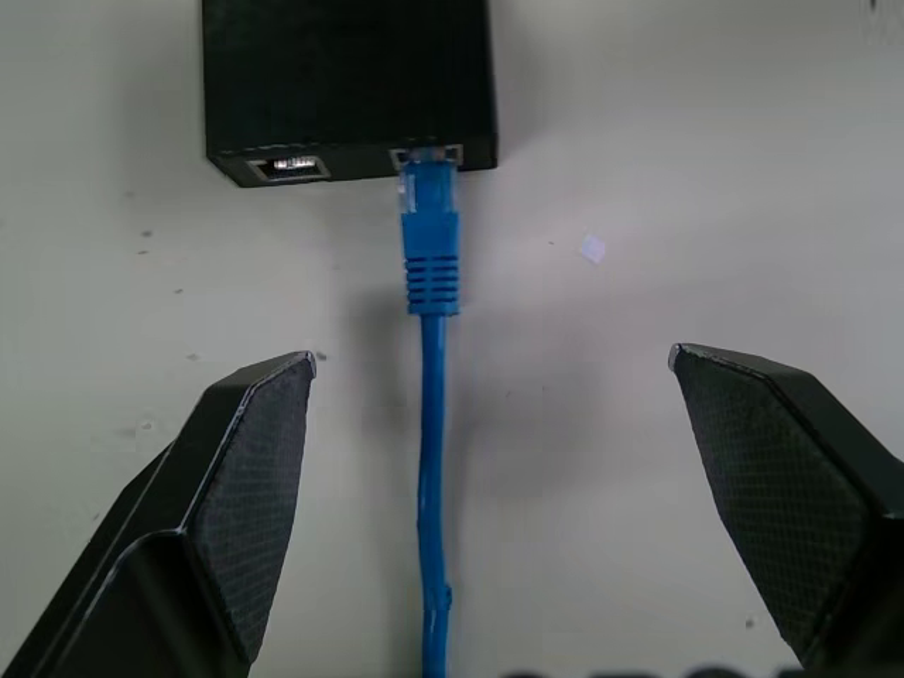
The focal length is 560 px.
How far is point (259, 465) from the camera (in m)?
0.074
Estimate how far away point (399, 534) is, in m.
0.119
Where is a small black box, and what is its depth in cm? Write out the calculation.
Position in the image: (325, 88)
Edges: (205, 94), (493, 88)
Size in the image = √((493 - 205)² + (94 - 88)²) = 288 px
Real size ≈ 5.5 cm
Distance from the camera = focal length · real size / size in the image = 560 · 5.5 / 288 = 10.7 cm
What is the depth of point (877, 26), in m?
0.122
